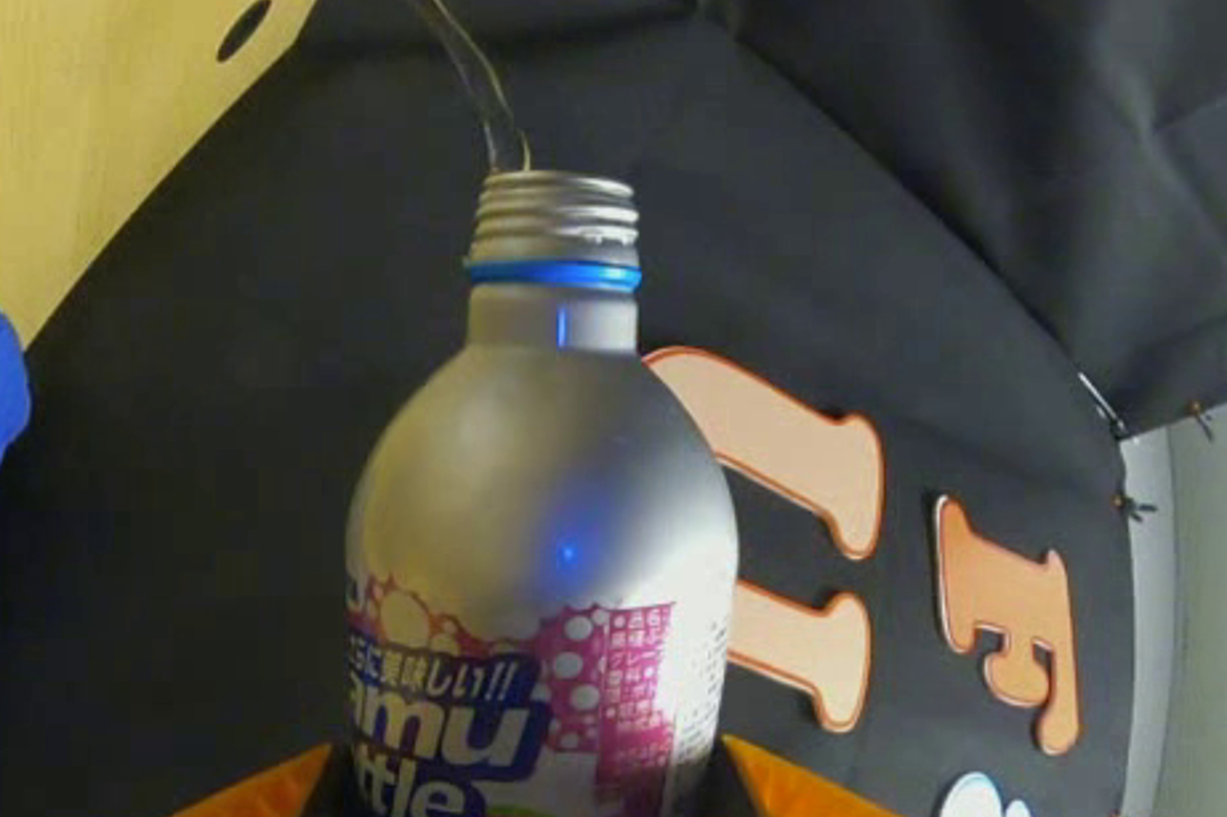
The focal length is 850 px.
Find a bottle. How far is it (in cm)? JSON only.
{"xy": [544, 517], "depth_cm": 10.5}
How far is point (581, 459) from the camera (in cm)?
10.9
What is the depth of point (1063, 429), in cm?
100.7
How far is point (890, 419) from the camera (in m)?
0.771
